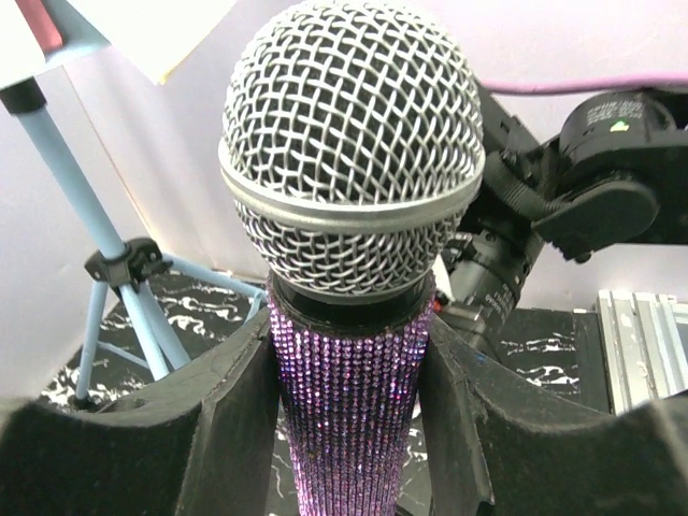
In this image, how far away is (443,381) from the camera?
0.097 meters

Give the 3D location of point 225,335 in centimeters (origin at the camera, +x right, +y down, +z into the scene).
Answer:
(-17.4, 11.5, 68.8)

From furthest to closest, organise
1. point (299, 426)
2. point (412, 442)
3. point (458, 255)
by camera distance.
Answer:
point (412, 442) → point (458, 255) → point (299, 426)

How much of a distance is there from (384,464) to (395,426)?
19 millimetres

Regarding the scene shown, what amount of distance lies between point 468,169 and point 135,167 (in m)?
0.753

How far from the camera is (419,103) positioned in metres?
0.074

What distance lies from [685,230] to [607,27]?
0.314m

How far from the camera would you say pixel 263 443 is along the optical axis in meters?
0.111

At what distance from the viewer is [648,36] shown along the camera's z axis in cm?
43.2

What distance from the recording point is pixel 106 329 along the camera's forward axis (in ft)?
2.399

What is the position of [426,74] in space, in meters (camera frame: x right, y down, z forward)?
(0.013, -0.029, 0.074)

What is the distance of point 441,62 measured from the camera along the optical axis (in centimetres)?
7.6

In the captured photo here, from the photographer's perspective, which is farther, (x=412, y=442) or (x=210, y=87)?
(x=210, y=87)

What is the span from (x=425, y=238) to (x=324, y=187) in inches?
0.84

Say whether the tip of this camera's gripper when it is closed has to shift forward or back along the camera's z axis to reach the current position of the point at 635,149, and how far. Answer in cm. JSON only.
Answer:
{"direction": "forward", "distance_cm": 5.6}

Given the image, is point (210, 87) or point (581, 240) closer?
point (581, 240)

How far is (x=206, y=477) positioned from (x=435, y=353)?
2.26 inches

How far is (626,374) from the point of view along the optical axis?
551mm

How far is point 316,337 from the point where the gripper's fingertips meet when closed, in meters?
0.050

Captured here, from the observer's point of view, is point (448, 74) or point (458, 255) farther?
point (458, 255)

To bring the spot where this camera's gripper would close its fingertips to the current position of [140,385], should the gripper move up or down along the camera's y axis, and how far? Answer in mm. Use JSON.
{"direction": "down", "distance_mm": 156}

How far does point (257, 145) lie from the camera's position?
7.6 centimetres

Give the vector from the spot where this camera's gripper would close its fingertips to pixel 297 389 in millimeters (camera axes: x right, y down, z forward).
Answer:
(-14, 14, -32)

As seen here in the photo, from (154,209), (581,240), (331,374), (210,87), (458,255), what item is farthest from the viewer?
(154,209)

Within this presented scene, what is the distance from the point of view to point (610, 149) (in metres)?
0.210

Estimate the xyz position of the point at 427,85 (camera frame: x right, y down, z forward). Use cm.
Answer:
(1.3, -2.8, 7.4)

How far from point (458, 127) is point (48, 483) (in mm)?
72
